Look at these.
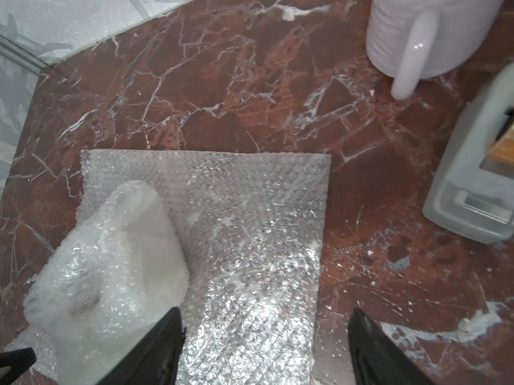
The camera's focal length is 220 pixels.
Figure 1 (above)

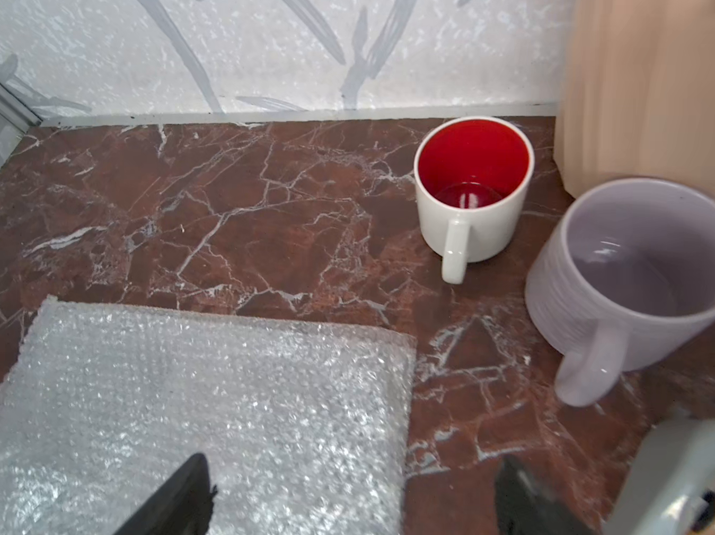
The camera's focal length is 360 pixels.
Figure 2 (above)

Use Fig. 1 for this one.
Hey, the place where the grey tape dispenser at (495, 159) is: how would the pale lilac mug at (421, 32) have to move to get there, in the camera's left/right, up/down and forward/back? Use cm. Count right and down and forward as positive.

[5.3, 8.3, 0.1]

